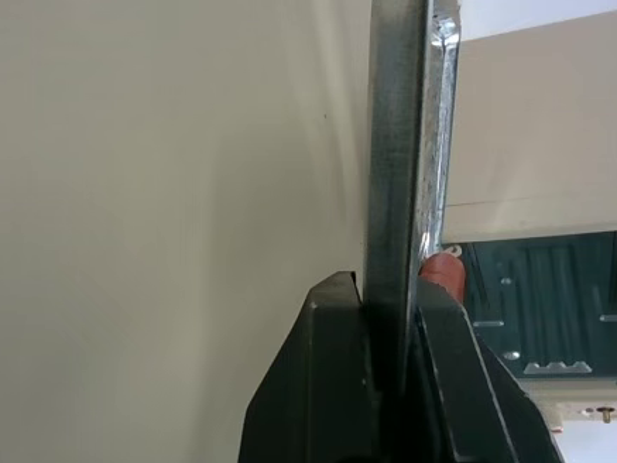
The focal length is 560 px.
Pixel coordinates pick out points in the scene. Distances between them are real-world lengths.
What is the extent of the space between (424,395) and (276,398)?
0.056 feet

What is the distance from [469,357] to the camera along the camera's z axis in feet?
0.21

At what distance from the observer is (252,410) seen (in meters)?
0.06

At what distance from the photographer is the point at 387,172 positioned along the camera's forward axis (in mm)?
67

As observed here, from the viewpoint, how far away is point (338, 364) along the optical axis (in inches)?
2.52

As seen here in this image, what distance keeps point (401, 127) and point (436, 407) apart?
0.106 ft

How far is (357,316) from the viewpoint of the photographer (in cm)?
7.1

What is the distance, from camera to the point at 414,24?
0.214 ft

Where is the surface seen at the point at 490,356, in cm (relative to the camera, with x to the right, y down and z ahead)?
(2.3, 1.6, 6.8)

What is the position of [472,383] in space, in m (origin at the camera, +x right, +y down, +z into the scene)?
(0.018, 0.017, 0.062)

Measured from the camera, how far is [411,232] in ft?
0.22

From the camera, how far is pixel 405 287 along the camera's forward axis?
0.218 feet

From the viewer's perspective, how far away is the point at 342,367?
2.51 inches

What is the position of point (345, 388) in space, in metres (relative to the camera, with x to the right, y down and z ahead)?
(0.004, 0.018, 0.062)

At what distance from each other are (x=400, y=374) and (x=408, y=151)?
2.7cm
